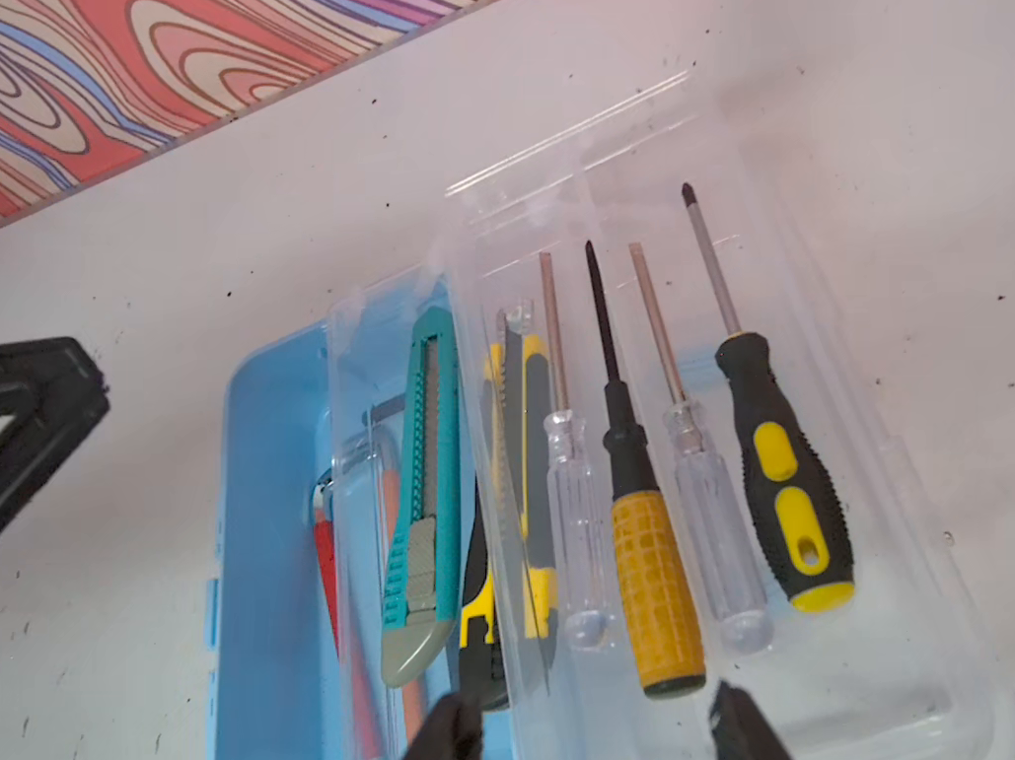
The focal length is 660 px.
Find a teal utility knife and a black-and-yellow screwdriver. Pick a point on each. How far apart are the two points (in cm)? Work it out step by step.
Teal utility knife: pixel (423, 555), depth ≈ 27.5 cm
Black-and-yellow screwdriver: pixel (791, 497), depth ≈ 19.0 cm
Gap across the image ≈ 13.2 cm
Depth gap = 27.5 − 19.0 = 8.5 cm
Total distance = √(gap across the image² + depth gap²) = √(13.2² + 8.5²) = 15.7 cm
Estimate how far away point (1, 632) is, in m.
0.48
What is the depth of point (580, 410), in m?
0.25
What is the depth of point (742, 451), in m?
0.23
